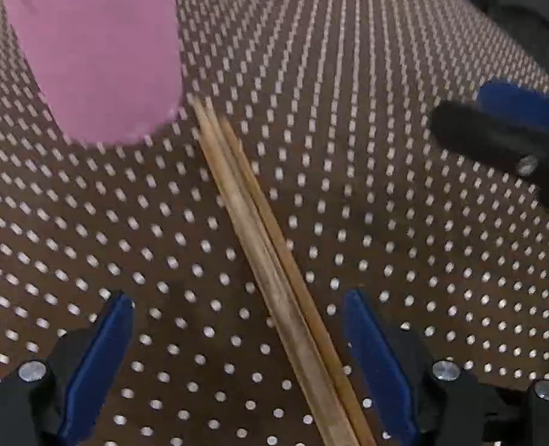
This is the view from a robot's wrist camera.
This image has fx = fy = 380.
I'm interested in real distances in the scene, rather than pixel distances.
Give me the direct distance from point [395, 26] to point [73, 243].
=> 286 millimeters
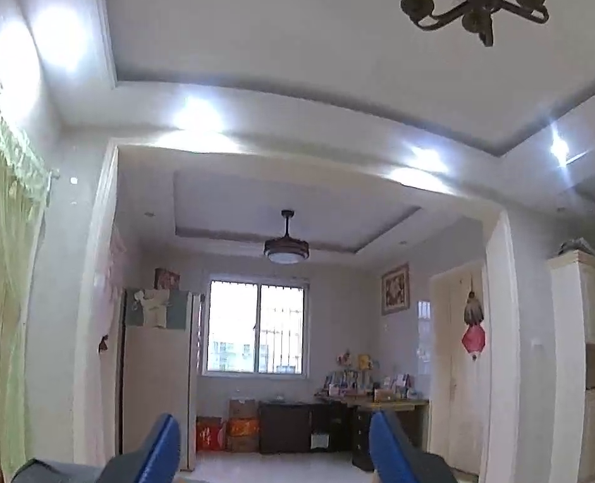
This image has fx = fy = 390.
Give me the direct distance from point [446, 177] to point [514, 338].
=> 1320 millimeters
